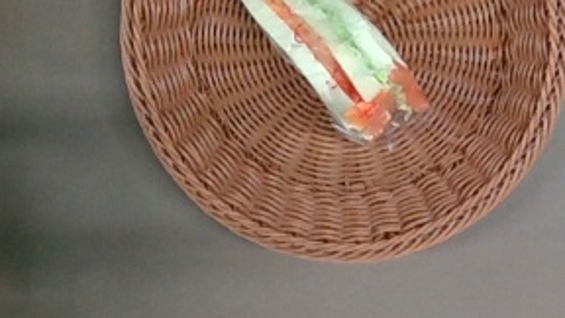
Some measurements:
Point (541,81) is 5.1cm above the table.
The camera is 55.8cm above the table.
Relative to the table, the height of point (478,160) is 3.2cm.
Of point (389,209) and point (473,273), point (473,273) is lower.
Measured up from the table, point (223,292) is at 0.0cm.
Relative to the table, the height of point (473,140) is 1.9cm.
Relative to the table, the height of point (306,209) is 2.5cm.
